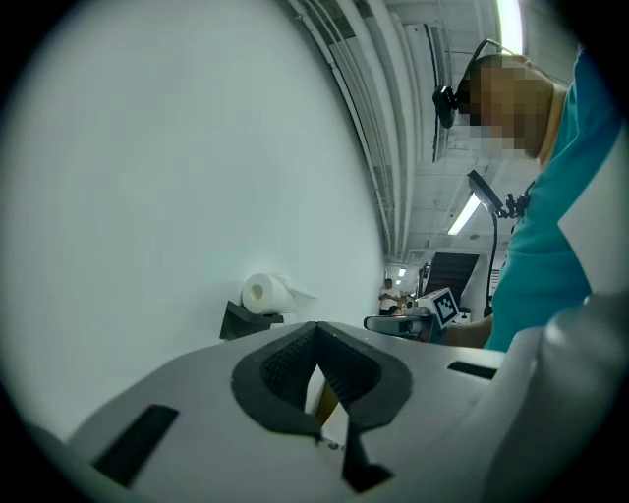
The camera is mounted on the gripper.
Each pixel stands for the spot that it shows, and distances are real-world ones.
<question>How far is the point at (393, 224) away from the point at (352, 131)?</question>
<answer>1935 millimetres</answer>
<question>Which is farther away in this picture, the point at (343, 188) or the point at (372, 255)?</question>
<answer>the point at (372, 255)</answer>
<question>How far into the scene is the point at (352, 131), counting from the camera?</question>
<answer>1194 millimetres</answer>
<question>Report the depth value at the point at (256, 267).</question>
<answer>381 millimetres</answer>
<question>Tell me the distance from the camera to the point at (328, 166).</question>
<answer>757 millimetres</answer>
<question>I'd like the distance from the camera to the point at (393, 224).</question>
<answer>2616 millimetres</answer>
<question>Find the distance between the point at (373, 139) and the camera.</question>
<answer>1235 millimetres</answer>
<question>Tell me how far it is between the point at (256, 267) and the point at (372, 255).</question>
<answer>2102 millimetres</answer>
